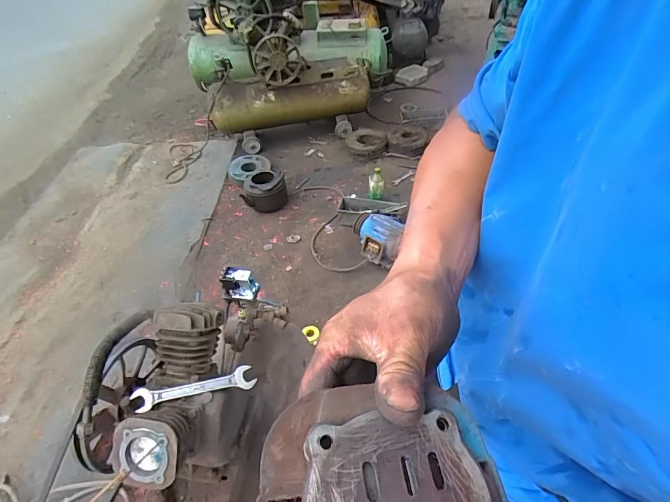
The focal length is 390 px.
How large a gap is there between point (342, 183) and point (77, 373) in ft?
5.194

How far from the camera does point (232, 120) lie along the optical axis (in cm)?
258.7

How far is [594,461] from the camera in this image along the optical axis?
0.260 m

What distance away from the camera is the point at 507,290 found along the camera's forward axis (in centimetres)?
31.6

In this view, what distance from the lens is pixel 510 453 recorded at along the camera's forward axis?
0.330 meters

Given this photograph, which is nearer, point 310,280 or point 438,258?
point 438,258

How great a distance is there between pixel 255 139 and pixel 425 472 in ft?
8.856

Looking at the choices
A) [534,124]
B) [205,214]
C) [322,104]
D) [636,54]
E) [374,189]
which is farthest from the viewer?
[322,104]

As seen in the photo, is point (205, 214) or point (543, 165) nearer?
point (543, 165)

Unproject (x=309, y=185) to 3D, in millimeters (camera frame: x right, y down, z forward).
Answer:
(-149, -388, 2282)

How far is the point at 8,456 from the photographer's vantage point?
1.388 metres

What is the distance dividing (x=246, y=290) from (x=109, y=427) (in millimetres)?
412

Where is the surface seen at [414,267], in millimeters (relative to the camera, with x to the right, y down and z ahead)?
(54, 11, 260)

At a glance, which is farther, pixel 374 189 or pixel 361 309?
pixel 374 189

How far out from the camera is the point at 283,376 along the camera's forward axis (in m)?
1.061

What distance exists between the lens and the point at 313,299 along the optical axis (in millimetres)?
1696

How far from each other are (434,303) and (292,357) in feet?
3.037

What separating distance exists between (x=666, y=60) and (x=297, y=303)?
5.178 feet

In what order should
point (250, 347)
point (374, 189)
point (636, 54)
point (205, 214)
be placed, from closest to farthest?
point (636, 54)
point (250, 347)
point (374, 189)
point (205, 214)

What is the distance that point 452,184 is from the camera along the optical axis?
338mm

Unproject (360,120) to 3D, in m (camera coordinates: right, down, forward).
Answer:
(0.180, -0.906, 2.678)

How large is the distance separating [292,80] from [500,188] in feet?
7.941

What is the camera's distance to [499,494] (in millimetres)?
199
